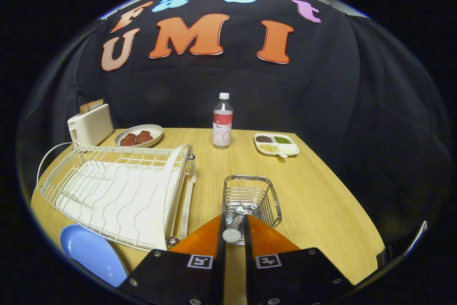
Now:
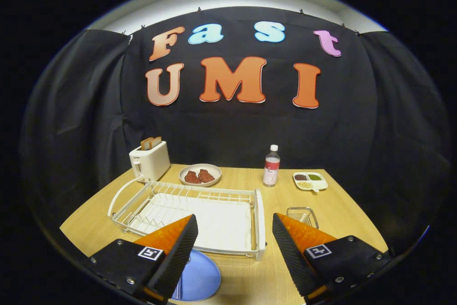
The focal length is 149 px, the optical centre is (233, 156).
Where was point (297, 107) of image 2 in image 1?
[262, 60]
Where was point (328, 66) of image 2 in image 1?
[303, 28]
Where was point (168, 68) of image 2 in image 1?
[124, 34]
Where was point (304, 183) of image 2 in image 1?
[267, 146]
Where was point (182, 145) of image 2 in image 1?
[131, 110]
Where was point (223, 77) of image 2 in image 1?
[177, 34]
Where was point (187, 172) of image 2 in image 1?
[126, 135]
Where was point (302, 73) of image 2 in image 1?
[271, 29]
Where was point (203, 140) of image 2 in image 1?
[150, 101]
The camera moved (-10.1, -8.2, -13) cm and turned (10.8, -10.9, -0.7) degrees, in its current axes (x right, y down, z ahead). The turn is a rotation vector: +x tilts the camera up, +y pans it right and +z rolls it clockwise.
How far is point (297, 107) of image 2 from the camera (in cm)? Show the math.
In image 1: (262, 60)
Lens distortion: too large to triangulate
Depth ≈ 70.4 cm
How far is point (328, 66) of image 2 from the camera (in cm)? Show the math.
In image 1: (303, 28)
Lens distortion: too large to triangulate
Depth ≈ 57.2 cm
